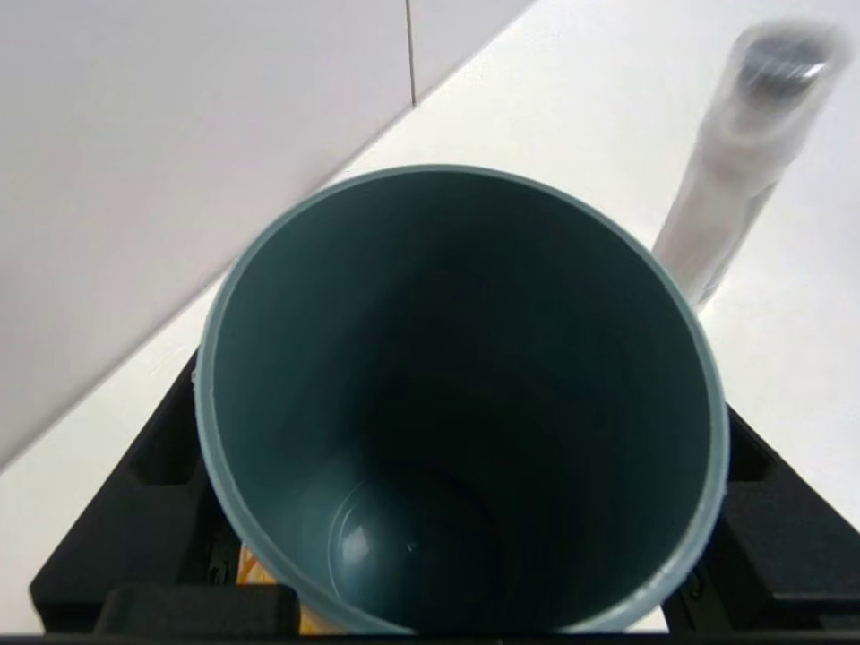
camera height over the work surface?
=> Approx. 284 millimetres.
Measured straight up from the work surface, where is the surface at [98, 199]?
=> Approx. 102 millimetres.
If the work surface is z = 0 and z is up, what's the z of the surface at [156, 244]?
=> Approx. 55 millimetres.
